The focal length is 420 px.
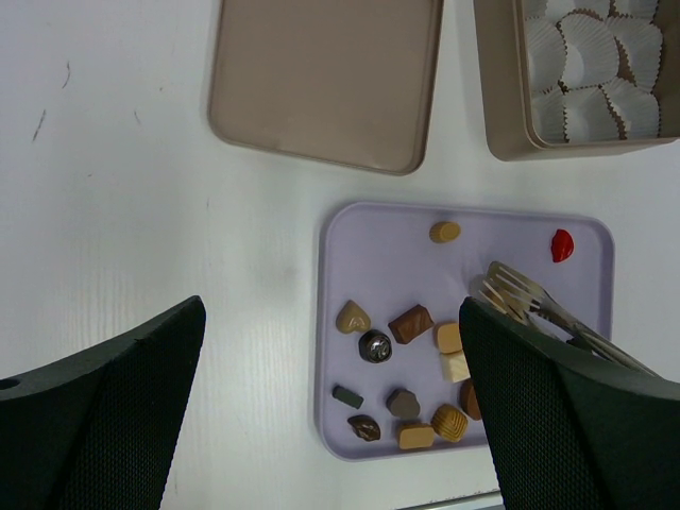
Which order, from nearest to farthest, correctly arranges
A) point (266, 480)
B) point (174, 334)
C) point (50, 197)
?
point (174, 334), point (50, 197), point (266, 480)

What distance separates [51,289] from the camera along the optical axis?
0.976 ft

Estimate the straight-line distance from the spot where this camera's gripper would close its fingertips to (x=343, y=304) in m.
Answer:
0.207

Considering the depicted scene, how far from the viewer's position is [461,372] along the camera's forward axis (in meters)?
0.372

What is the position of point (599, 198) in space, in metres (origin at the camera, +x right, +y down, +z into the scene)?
(0.270, -0.062, 0.432)

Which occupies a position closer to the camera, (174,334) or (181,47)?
(174,334)

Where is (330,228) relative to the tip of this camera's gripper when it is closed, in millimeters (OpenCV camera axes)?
(-5, -42, 197)

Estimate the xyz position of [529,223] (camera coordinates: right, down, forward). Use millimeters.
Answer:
(184, -33, 405)

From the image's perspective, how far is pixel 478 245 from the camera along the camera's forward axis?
15.36 inches

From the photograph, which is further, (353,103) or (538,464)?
(353,103)

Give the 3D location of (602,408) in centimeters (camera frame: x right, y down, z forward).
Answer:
(4.5, 2.6, 7.1)

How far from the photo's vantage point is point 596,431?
7.3cm

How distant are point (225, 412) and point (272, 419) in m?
0.038

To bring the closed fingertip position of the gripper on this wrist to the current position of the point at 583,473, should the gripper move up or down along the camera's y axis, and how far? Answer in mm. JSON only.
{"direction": "down", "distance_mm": 22}

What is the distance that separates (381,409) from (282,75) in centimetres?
29.5

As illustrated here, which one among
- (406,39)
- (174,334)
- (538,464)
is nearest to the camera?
(538,464)

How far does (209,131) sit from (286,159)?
0.063 m

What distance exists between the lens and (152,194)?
0.315m

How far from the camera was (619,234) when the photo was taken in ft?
1.443

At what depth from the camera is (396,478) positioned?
0.374 metres

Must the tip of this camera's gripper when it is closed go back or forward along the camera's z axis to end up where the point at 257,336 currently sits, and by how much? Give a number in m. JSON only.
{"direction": "forward", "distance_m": 0.189}

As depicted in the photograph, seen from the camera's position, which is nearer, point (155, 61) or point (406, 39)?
point (155, 61)

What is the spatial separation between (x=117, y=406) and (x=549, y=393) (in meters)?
0.094

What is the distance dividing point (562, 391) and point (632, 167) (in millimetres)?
466

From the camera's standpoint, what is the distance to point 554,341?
10.3 cm

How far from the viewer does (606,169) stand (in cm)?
43.4

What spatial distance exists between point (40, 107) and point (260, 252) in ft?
0.611
